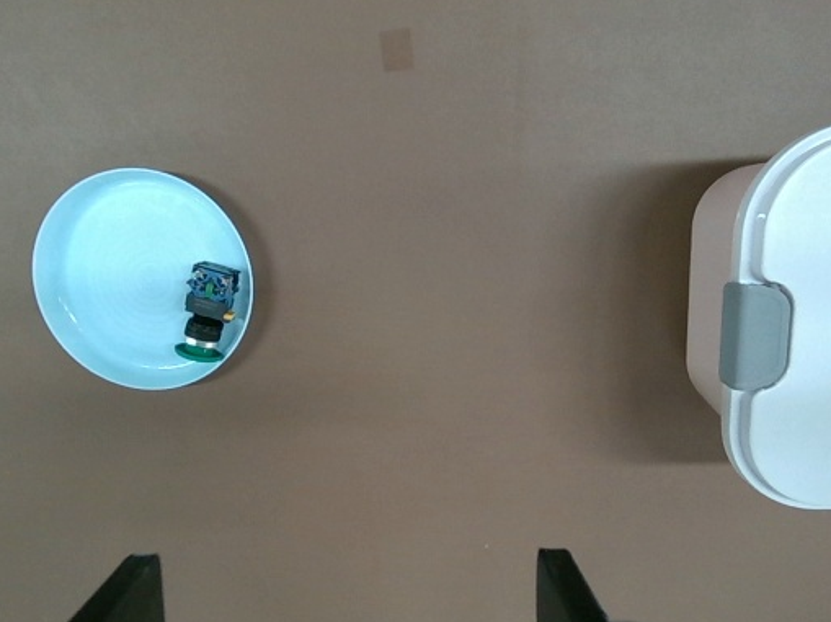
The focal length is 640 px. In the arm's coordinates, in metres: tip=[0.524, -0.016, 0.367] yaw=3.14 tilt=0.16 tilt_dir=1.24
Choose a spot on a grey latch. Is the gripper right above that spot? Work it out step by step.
Grey latch: at (756, 309)
Where the gripper would land: (405, 289)
Offset right in the picture ≈ 0.208 m
Offset up in the picture ≈ 0.016 m (measured parallel to the ground, though from here the point appears below the landing spot)
Picture right, in the arm's axes = (cos(yaw), sin(yaw)) = (cos(3.14), sin(3.14)) = (-1.000, 0.002)
Picture up, in the arm's axes = (-sin(yaw), cos(yaw)) = (-0.002, -1.000)
Move = offset right × picture right + offset up × picture up = 0.208 × (-1.000, 0.002) + 0.016 × (-0.002, -1.000) = (-0.208, -0.016) m
Target = tip + move = (0.524, -0.016) + (-0.208, -0.016) = (0.316, -0.032) m
Distance to move = √((-0.208)² + (-0.016)²) = 0.209 m
Lined up (within 0.02 m)? 0.209 ≥ 0.02, so no
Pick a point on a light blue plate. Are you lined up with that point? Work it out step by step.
Light blue plate: at (121, 239)
Where the gripper would land: (405, 289)
Offset right in the picture ≈ -0.236 m
Offset up in the picture ≈ 0.047 m
Picture right, in the arm's axes = (cos(yaw), sin(yaw)) = (cos(3.14), sin(3.14)) = (-1.000, 0.002)
Picture up, in the arm's axes = (-sin(yaw), cos(yaw)) = (-0.002, -1.000)
Move = offset right × picture right + offset up × picture up = -0.236 × (-1.000, 0.002) + 0.047 × (-0.002, -1.000) = (0.236, -0.047) m
Target = tip + move = (0.524, -0.016) + (0.236, -0.047) = (0.760, -0.063) m
Distance to move = √(0.236² + (-0.047)²) = 0.241 m
Lined up (within 0.02 m)? 0.241 ≥ 0.02, so no
